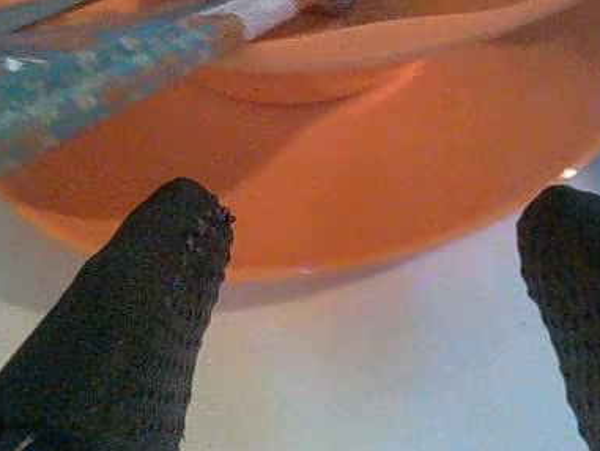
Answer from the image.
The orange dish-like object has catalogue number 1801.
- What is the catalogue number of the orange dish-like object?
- Catalogue number 1801
- Measure the point at x=402, y=354 to the point seen at x=35, y=14, straight line. Give it in m. Format: JSON
- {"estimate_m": 0.12}
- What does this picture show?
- Two dark, textured gripper fingers are in front of a shiny orange dish-like object on a pale surface, with a blue-green patterned item at the upper left.
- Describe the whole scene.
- A close, slightly blurry view shows a glossy orange dish-like object resting on a pale surface. Two dark, ridged gripper fingers reach in from the lower left and the right. At the upper left is a long blue-green item with a light pattern, near a whitish piece at the top.
- Which one is more in the foreground, the point at x=295, y=295 or the point seen at x=35, y=14? Format: JSON
- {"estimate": "point seen at x=35, y=14"}
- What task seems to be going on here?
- The gripper seems to be reaching toward the orange dish or the items on it.
